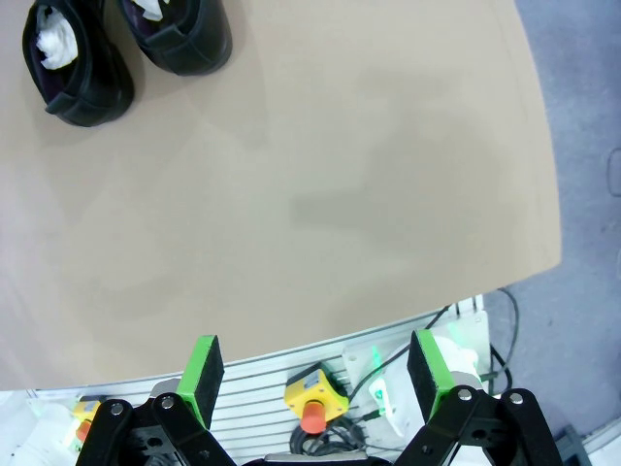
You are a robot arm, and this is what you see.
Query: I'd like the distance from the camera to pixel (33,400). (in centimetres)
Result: Approx. 62.0 cm.
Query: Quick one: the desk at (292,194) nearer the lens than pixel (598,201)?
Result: Yes.
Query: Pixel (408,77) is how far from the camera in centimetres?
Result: Approx. 29.6 cm.
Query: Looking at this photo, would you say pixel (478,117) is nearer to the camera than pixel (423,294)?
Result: Yes.
